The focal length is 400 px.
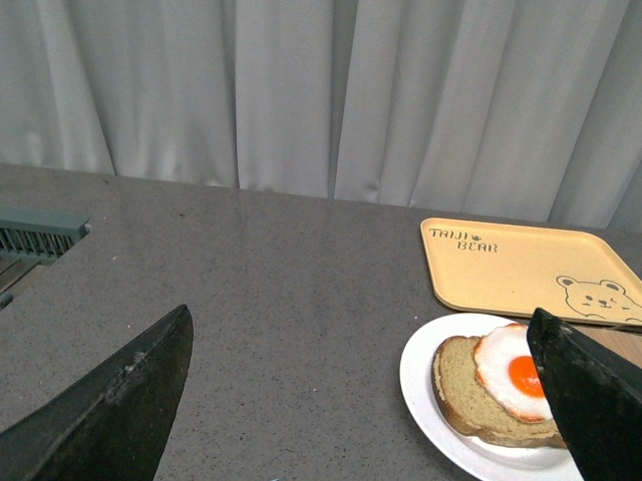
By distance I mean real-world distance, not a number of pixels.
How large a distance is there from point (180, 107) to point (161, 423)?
69.9 cm

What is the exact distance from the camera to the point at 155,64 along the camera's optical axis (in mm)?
678

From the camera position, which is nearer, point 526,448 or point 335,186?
point 526,448

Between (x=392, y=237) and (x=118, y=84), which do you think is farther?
(x=118, y=84)

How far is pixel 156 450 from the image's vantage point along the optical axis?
0.08 metres

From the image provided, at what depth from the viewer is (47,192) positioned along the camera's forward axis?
2.384ft

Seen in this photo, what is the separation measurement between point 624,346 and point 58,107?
3.130 feet

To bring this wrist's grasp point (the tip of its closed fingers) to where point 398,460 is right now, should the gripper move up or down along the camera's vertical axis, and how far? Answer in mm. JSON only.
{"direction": "down", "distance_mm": 166}

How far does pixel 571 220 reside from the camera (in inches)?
29.09

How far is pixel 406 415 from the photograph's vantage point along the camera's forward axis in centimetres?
38.6

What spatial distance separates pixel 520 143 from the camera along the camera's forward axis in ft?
2.16

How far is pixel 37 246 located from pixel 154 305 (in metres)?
0.32

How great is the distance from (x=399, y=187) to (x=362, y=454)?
0.49 m

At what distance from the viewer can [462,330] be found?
0.46 meters

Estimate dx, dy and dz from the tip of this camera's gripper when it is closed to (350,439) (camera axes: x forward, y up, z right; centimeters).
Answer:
(26.0, -15.4, 1.8)

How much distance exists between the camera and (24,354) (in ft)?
1.39

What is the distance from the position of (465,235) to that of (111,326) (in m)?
0.54

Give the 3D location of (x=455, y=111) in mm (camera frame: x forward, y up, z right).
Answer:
(629, 213, 214)

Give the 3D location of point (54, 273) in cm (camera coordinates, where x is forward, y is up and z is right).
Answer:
(53.8, -3.6, -36.0)

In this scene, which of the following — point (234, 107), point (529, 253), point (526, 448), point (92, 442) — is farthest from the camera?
point (234, 107)

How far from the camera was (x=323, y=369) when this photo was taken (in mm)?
426

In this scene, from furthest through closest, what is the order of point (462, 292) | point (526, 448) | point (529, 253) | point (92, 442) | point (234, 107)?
1. point (234, 107)
2. point (529, 253)
3. point (462, 292)
4. point (526, 448)
5. point (92, 442)

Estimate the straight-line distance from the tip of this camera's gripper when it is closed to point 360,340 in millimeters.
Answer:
377

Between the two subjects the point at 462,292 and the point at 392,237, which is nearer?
the point at 462,292

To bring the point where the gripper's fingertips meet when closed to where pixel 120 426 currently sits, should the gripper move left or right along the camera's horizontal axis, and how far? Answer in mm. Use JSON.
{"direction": "left", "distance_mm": 44}

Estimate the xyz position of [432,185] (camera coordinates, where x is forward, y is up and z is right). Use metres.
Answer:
(0.715, 0.109, 0.201)

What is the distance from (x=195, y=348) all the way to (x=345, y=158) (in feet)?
1.37
